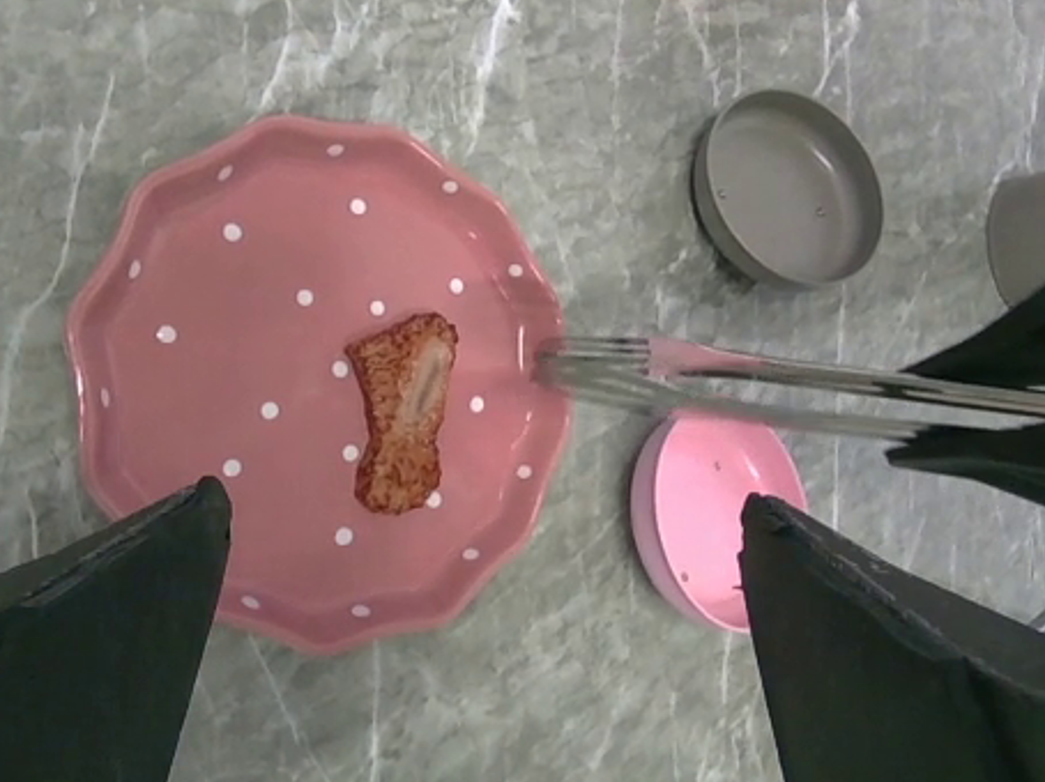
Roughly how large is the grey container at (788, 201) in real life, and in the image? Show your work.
Physical size: about 11.0 cm
Opposite edges: (739, 99), (831, 282)
Size in the image = sqrt((831 - 739)^2 + (282 - 99)^2) = 205 px
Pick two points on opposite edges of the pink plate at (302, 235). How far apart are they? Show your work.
Physical size: about 19.4 cm
Opposite edges: (132, 198), (514, 551)
Size in the image = sqrt((514 - 132)^2 + (551 - 198)^2) = 520 px
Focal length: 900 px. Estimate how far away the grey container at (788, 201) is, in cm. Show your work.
Depth = focal length * physical size / size in the image = 900 * 11.0 / 205 = 48.3 cm
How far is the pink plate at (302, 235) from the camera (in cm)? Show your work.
Depth = focal length * physical size / size in the image = 900 * 19.4 / 520 = 33.6 cm
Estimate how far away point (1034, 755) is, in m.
0.064
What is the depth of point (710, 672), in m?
0.462
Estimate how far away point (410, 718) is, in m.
0.368
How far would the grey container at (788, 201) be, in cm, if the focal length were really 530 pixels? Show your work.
Depth = focal length * physical size / size in the image = 530 * 11.0 / 205 = 28.4 cm
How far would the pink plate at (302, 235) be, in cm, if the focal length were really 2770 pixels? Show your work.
Depth = focal length * physical size / size in the image = 2770 * 19.4 / 520 = 103.3 cm
